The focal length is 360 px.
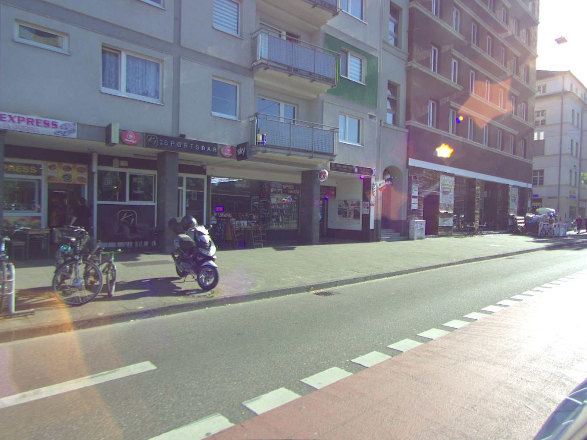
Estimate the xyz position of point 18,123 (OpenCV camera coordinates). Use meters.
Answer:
(-6.66, -2.25, 8.63)

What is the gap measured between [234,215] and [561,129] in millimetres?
43196

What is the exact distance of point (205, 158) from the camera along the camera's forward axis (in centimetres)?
1343

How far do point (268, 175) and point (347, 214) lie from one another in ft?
16.5

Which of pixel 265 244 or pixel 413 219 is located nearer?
pixel 265 244

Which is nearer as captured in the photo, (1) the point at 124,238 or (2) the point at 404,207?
(1) the point at 124,238

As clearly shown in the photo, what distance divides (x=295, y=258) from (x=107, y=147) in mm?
6845

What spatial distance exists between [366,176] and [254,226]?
7.43 metres

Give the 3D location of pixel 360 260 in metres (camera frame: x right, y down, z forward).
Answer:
(2.06, 1.20, 11.23)

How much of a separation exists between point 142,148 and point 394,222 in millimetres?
13886

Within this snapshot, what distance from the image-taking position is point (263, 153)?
13292 mm

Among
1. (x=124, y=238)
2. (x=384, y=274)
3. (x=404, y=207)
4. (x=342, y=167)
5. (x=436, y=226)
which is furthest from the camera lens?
(x=436, y=226)

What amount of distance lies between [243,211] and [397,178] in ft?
30.1

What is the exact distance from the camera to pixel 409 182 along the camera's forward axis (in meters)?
20.0

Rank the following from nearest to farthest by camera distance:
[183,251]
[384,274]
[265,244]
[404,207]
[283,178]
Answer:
[183,251] < [384,274] < [265,244] < [283,178] < [404,207]

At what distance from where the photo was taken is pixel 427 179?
2109 centimetres

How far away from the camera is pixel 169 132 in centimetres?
1111

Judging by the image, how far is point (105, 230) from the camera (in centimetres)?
1239

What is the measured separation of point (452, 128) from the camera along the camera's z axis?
23297 mm

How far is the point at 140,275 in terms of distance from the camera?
760 centimetres

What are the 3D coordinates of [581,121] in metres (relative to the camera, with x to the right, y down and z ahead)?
(34.71, -11.44, 44.63)

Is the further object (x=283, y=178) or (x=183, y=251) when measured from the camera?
(x=283, y=178)

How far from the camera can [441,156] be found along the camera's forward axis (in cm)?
2213
